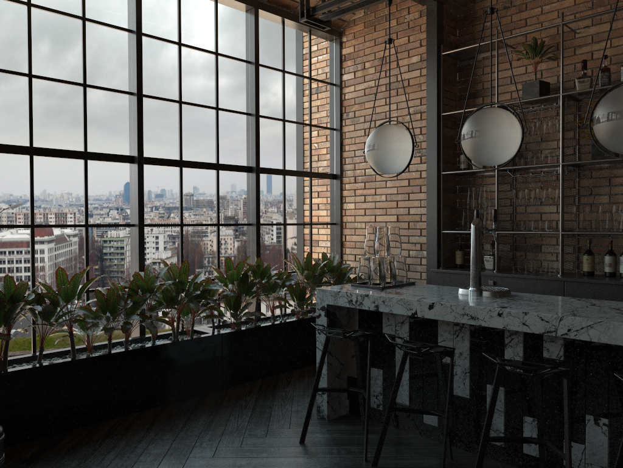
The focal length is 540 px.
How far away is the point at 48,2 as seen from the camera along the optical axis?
12.9ft

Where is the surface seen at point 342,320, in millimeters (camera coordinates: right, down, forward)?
(219, 601, 3768)

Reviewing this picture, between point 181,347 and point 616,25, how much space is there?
439 cm

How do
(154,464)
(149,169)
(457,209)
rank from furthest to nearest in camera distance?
(457,209) > (149,169) > (154,464)

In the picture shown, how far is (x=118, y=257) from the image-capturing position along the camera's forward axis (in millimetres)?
4343

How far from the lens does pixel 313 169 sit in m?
5.91

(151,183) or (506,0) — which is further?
(506,0)

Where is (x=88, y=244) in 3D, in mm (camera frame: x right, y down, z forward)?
(-1720, 82, 4162)

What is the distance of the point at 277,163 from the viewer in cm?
554

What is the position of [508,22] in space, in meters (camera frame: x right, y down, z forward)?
(1.88, -2.01, 5.13)

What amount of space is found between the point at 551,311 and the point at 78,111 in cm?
354

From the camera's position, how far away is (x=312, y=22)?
4170 millimetres

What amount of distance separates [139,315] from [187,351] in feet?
1.72

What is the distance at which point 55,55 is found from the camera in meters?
3.98

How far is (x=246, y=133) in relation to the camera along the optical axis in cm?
525

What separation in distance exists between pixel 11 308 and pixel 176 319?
161 cm

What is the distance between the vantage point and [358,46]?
592 cm

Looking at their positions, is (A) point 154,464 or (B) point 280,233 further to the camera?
(B) point 280,233

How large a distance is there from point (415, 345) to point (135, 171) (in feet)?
8.89

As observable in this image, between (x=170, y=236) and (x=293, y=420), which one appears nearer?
(x=293, y=420)

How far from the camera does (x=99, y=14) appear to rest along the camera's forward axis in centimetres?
422

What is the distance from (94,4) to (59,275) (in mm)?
2126

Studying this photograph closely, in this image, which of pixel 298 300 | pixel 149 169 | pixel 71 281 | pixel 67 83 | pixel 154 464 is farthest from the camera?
pixel 298 300
